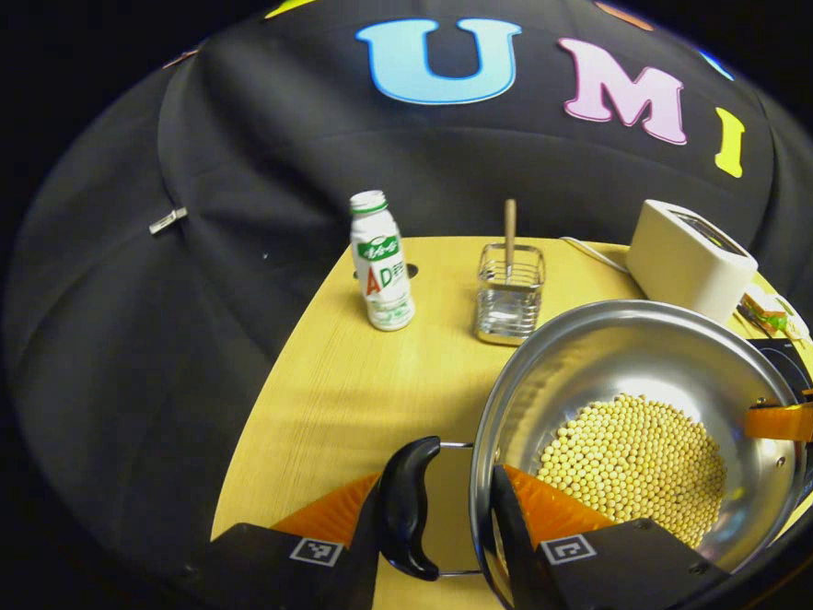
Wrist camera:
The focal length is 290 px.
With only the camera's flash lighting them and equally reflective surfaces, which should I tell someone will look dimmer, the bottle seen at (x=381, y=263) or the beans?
The bottle
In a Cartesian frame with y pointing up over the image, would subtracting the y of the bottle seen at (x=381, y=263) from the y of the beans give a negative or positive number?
Negative
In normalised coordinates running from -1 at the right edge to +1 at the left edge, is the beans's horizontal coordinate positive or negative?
Negative
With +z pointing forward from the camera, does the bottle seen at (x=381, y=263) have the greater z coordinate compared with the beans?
Yes
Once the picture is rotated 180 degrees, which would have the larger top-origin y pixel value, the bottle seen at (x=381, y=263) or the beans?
The bottle
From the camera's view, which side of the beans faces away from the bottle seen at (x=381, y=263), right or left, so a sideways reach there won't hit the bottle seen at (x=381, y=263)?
Right
